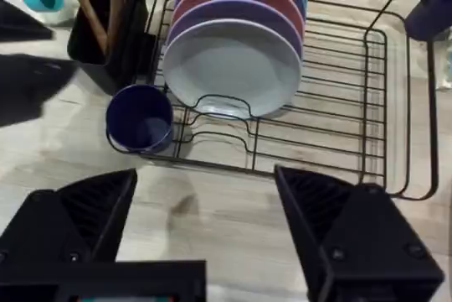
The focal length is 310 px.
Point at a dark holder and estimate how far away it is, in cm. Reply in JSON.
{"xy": [112, 70], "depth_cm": 36.6}
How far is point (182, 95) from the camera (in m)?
0.439
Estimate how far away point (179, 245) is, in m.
0.424
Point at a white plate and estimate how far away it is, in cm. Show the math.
Location: (229, 59)
Endpoints: (164, 57), (300, 77)
Apparent size = sqrt((300 - 164)**2 + (77 - 57)**2) = 137 px
Physical size ~ 17.0 cm
Distance from the camera = focal length * physical size / apparent size = 310 * 17.0 / 137 = 38.5 cm
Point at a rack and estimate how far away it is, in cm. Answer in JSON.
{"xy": [341, 134], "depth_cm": 46.8}
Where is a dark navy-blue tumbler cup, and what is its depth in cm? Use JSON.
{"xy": [139, 111], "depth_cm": 41.2}
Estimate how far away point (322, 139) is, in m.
0.465
